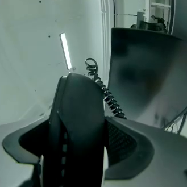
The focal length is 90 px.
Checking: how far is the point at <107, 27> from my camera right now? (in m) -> 2.355 m from the camera.
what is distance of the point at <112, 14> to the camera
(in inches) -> About 84.7 in.
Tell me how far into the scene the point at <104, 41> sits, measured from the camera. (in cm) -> Somewhere near 264.0 cm.
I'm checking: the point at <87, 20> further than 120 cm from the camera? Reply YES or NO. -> YES
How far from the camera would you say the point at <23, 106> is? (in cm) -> About 205.7 cm from the camera.
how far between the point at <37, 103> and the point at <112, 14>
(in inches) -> Somewhere around 157.4 in.
